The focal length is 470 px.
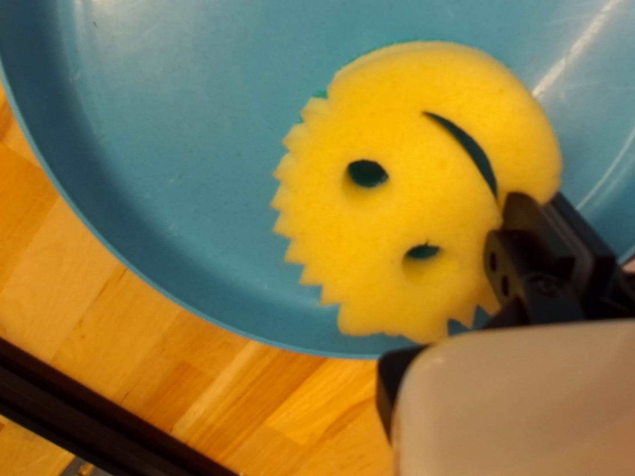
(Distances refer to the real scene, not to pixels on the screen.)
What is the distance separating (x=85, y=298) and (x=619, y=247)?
23.3 cm

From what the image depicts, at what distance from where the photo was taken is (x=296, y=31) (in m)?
0.171

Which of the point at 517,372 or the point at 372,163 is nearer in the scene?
the point at 517,372

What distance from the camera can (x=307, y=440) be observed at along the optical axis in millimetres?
255

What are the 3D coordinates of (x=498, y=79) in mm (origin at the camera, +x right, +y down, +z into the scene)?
(52, -46, 132)

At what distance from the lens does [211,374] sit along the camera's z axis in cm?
24.1

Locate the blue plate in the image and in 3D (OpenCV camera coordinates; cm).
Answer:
(189, 168), at (-5.2, -2.8, 19.4)

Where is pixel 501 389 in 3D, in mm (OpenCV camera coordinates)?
(27, 22, 68)

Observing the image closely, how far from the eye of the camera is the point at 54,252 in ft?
0.719

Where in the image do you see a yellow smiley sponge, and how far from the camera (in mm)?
(418, 198), 150 mm

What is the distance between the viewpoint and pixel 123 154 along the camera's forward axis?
0.193 metres

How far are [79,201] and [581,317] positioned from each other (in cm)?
17.1

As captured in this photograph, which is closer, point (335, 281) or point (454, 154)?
point (454, 154)

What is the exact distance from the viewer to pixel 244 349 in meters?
0.234

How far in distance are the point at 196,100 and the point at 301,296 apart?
93 mm

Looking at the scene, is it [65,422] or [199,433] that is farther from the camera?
[199,433]

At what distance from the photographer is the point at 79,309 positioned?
0.231 metres

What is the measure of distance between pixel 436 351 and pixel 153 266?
146mm

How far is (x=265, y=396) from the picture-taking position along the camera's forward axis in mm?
244
